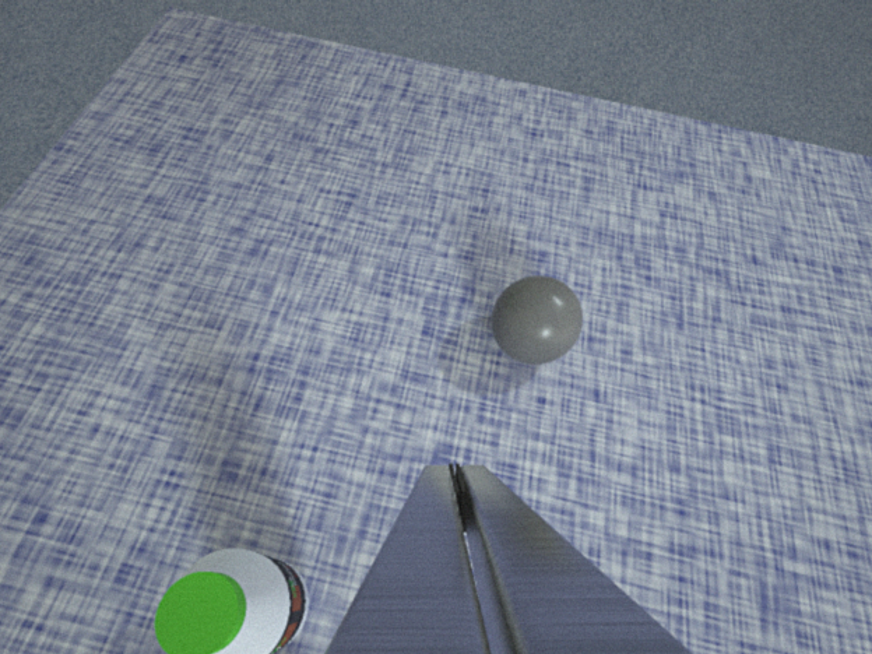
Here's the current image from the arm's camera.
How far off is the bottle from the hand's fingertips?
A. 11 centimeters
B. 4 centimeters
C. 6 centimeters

A

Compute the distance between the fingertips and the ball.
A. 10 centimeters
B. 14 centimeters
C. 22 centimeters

C

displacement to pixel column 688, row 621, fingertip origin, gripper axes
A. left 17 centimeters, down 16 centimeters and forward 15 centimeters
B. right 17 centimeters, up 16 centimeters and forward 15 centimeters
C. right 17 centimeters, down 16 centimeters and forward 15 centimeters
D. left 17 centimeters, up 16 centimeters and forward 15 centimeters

C

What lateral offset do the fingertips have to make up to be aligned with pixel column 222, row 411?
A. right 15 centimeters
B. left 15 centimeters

B

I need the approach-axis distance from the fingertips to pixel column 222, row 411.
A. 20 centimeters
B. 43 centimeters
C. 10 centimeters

A

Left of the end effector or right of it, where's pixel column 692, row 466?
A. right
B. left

A

